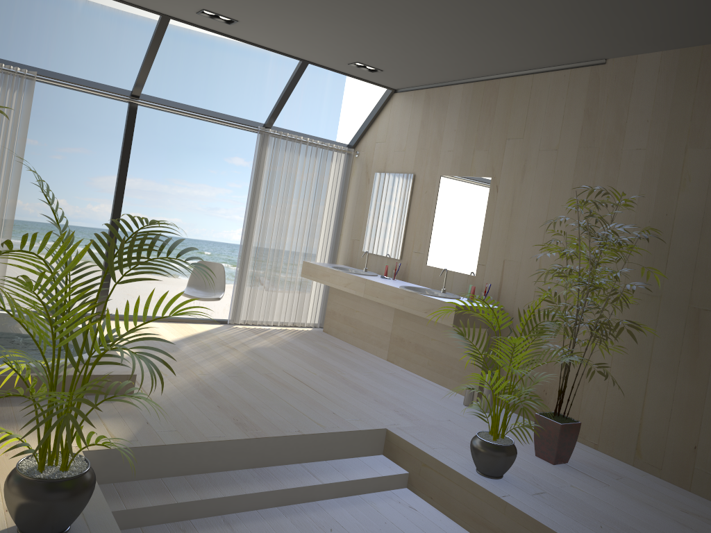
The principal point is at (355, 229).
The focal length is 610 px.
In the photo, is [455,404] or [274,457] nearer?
[274,457]

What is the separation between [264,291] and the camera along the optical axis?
21.6 feet

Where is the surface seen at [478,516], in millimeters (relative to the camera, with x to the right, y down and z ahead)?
(648, 1518, 3248)

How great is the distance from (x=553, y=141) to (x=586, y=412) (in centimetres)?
204

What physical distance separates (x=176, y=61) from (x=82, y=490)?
49.3 feet

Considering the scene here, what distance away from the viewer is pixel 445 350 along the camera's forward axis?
532 cm

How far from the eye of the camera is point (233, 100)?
1638cm

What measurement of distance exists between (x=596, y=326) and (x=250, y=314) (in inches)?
149

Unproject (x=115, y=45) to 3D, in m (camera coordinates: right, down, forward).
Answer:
(-5.91, -4.54, 15.14)

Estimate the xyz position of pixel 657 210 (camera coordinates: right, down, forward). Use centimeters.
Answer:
(200, -13, 406)

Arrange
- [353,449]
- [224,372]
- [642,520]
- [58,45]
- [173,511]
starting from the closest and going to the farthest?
1. [173,511]
2. [642,520]
3. [353,449]
4. [224,372]
5. [58,45]

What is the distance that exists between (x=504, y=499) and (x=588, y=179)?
7.95 ft

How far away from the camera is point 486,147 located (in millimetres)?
5406

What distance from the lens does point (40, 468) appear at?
2.15 metres

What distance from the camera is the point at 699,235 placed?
3.82m

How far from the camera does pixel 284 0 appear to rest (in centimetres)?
437

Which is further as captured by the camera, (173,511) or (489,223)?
(489,223)

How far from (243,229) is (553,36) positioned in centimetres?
355

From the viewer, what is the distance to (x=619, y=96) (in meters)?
4.40

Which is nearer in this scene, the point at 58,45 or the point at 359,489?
the point at 359,489

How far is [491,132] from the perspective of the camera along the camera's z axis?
17.6 ft

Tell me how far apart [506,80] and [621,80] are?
1.11 m

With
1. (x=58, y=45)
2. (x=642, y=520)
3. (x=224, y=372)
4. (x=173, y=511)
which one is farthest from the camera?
(x=58, y=45)
